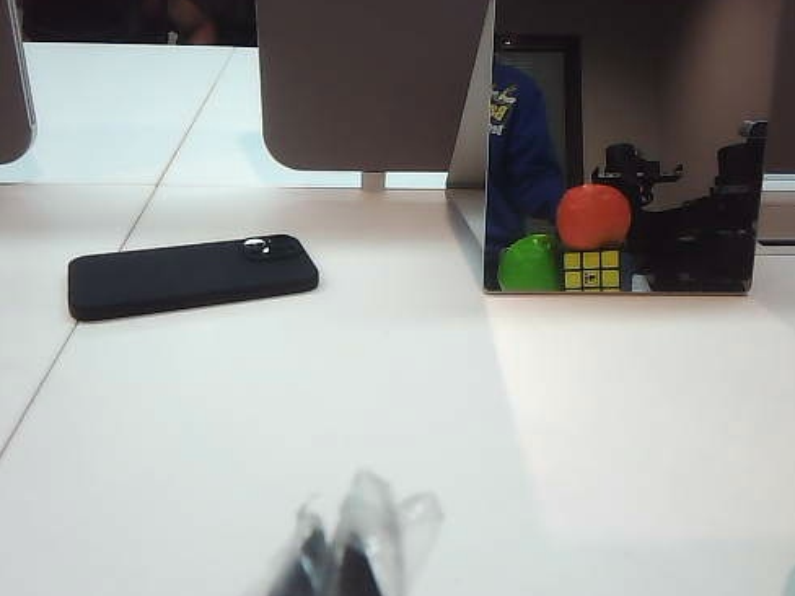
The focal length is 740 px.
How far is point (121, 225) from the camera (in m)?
0.60
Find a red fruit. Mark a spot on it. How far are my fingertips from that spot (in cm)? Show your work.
Where the fingertips would meet: pixel (331, 563), depth ≈ 9.5 cm
Red fruit: pixel (593, 215), depth ≈ 52.0 cm
Forward = object depth − fingertip depth = 52.0 − 9.5 = 42.5 cm
Right of the fingertips ≈ 14.3 cm
Down from the fingertips ≈ -7.4 cm
Distance = √(forward² + right² + down²) = √(42.5² + 14.3² + (-7.4)²) = 45.4 cm
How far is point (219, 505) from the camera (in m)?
0.33
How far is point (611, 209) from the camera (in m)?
0.52
